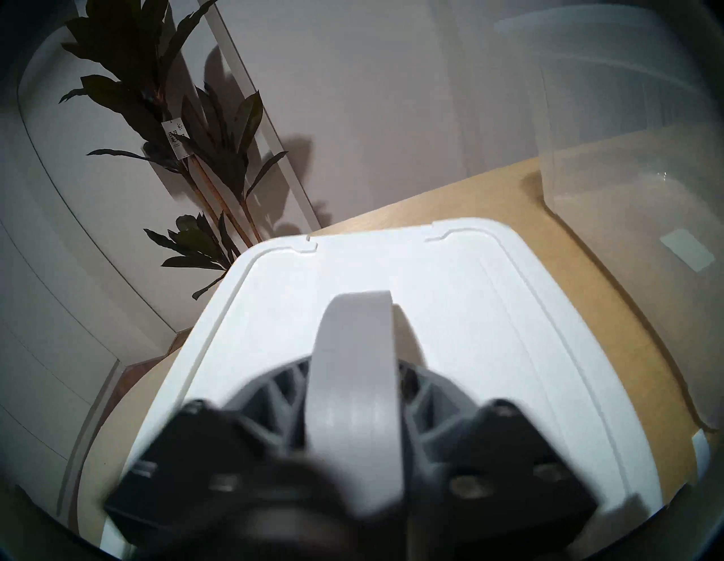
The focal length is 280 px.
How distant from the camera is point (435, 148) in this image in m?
1.25

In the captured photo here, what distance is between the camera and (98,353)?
1634 mm

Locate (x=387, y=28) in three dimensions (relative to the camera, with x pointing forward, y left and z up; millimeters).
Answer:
(949, -120, 998)

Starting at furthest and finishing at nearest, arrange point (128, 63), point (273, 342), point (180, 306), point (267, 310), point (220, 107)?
point (180, 306) > point (220, 107) > point (128, 63) > point (267, 310) > point (273, 342)

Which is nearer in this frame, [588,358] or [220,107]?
[588,358]

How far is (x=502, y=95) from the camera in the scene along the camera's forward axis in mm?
958

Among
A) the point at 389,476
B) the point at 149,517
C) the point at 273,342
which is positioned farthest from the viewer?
the point at 273,342

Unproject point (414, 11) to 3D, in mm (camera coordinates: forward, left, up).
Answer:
(909, -226, 1063)

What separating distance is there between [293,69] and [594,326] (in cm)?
131.7

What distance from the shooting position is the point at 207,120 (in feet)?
2.77

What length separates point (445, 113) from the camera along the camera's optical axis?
1.16 metres

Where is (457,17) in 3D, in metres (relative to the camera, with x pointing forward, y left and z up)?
(0.794, -0.351, 0.920)

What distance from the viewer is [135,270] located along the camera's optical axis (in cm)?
153.7

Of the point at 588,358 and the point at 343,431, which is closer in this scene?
the point at 343,431

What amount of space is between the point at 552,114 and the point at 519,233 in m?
0.10

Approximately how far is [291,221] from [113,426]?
5.004 feet

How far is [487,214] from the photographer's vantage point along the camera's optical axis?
268 millimetres

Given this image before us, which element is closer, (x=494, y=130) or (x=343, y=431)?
(x=343, y=431)

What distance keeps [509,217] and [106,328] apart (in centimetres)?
231.8

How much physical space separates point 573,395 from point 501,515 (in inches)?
3.58

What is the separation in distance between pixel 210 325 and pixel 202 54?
113.0 cm

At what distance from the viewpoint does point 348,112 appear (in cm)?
114.3

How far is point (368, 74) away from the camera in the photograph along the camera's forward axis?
1054 mm
